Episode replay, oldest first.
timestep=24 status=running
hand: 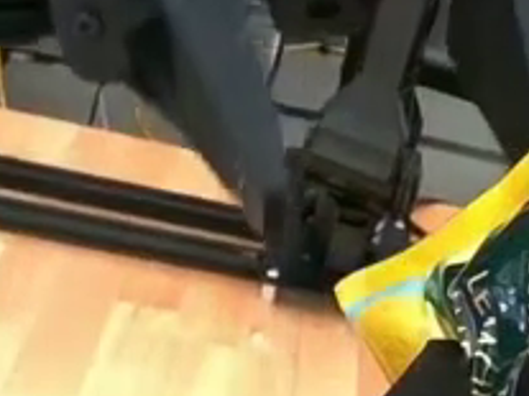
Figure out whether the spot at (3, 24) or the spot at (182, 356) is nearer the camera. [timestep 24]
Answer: the spot at (3, 24)
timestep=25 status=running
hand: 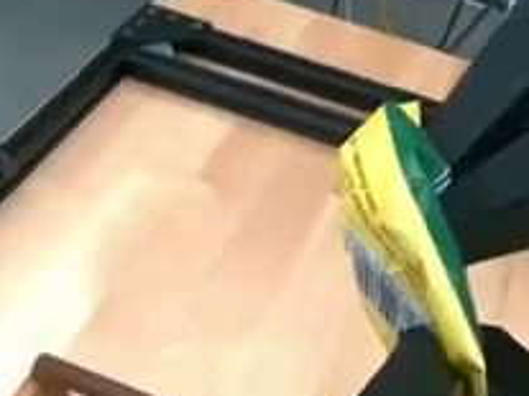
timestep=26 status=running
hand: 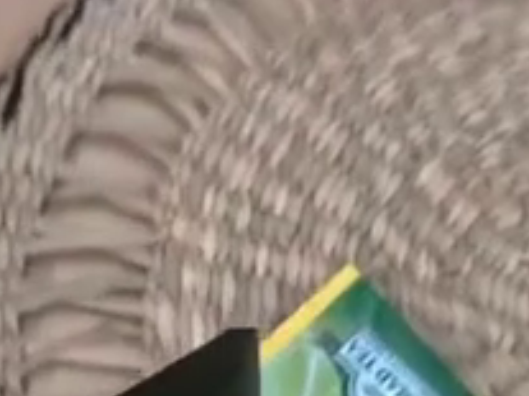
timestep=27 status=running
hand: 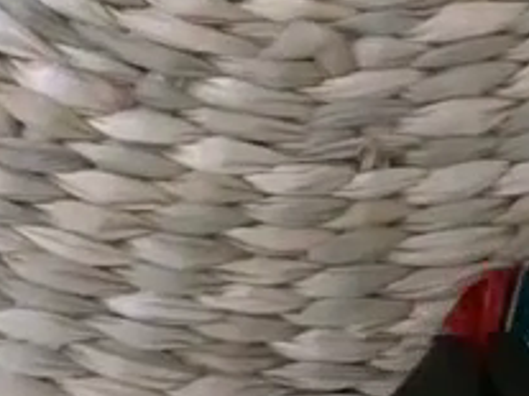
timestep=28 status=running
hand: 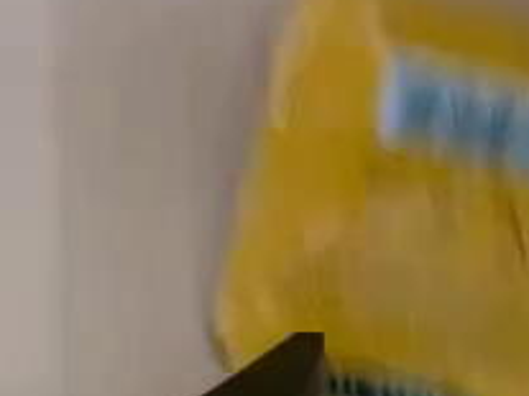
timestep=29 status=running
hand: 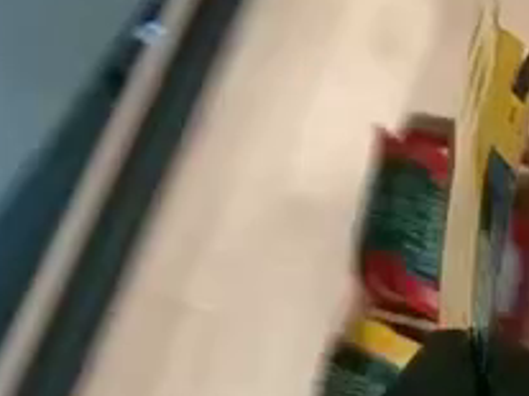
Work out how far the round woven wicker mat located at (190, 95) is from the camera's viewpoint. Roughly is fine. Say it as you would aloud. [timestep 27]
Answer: four inches
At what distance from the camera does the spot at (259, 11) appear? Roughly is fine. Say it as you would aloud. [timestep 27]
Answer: four inches
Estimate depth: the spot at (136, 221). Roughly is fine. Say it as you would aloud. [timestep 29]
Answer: sixteen inches
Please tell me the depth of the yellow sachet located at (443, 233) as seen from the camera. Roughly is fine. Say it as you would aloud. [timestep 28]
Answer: six inches
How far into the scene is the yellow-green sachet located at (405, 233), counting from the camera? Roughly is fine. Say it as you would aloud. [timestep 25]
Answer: four inches
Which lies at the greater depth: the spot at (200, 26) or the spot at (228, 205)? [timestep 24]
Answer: the spot at (228, 205)
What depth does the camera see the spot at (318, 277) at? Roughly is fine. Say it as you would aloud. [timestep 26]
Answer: ten inches
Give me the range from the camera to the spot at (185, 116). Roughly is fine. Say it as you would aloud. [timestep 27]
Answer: four inches
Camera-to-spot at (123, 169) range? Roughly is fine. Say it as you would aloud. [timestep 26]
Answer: ten inches
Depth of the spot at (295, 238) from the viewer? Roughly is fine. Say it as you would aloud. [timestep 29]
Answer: fifteen inches
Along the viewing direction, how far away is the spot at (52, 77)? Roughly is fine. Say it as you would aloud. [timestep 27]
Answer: four inches
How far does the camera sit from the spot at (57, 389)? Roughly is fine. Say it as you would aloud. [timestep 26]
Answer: nine inches
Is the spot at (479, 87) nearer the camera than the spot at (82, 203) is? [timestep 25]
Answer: yes
